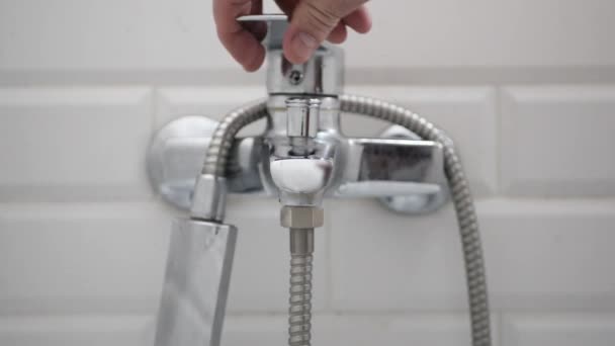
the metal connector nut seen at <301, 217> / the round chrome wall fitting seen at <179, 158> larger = The round chrome wall fitting.
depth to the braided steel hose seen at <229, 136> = 21.5 inches.
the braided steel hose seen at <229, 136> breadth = 0.5 inches.
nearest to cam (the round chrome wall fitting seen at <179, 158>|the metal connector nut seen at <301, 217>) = The metal connector nut.
